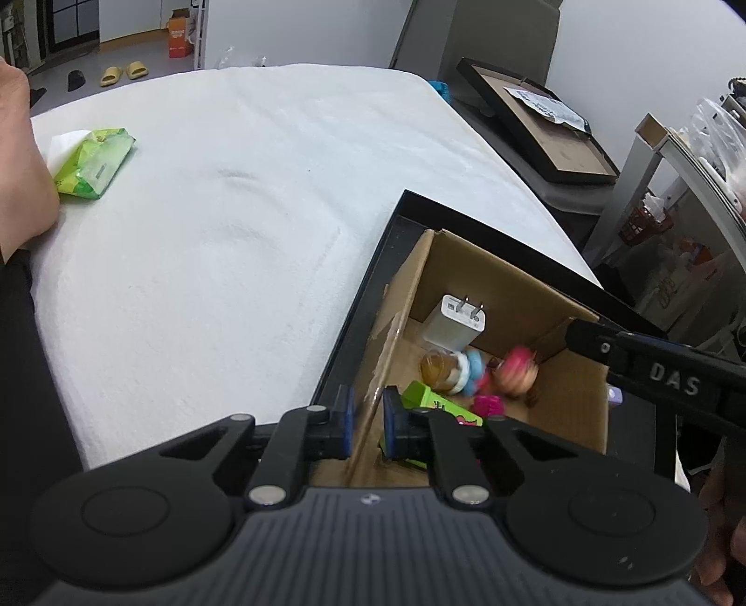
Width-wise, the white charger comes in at 3.8cm.
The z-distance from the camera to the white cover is 25.5cm.
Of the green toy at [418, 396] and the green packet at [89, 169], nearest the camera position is the green toy.
